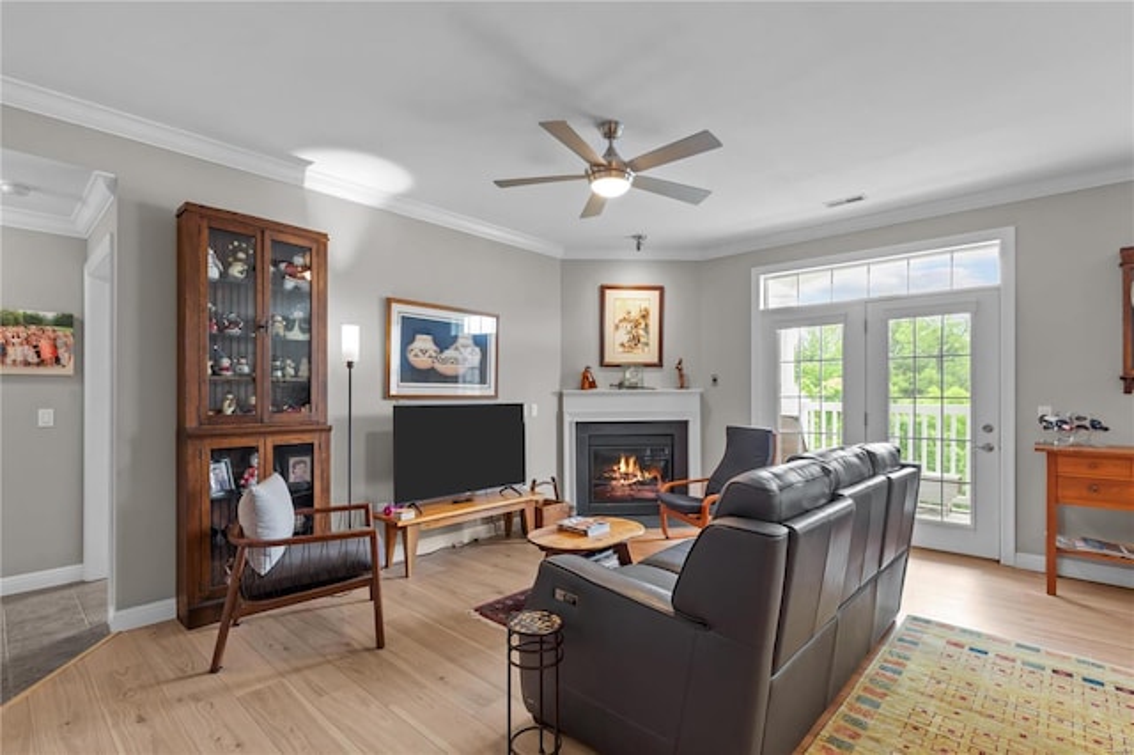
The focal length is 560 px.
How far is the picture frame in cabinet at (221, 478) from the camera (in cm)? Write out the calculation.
Opposite edges: (222, 458), (222, 497)
Real span ≈ 22.4 cm
Apparent span = 497 - 458 = 39 px
Distance from the camera = focal length * real span / apparent span = 560 * 22.4 / 39 = 321.6 cm
